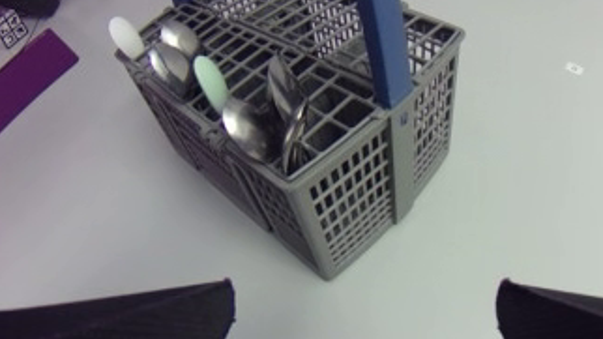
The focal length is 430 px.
The distance between the camera and the spot at pixel <411, 158> comes out to 0.253 metres.
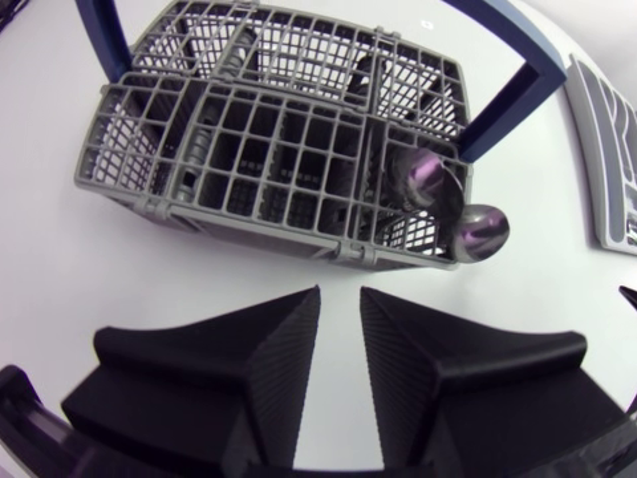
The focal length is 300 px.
The distance between the camera and the spot at pixel <482, 65> comes out to 0.329 metres.
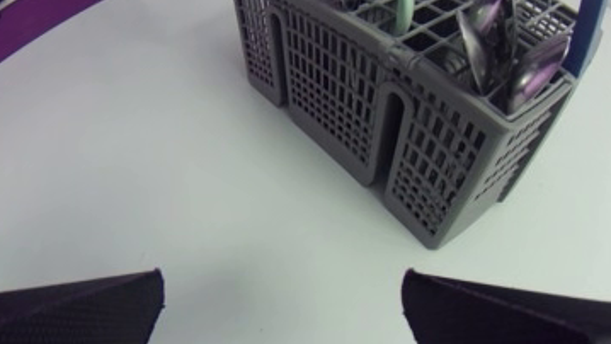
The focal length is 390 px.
The distance between the camera and the basket near <405, 65> comes out to 0.156 metres.
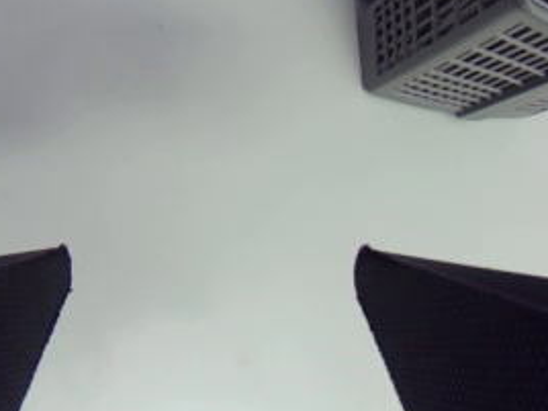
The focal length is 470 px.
The distance between the camera and the bench near <199, 64> comes out to 0.212 metres.
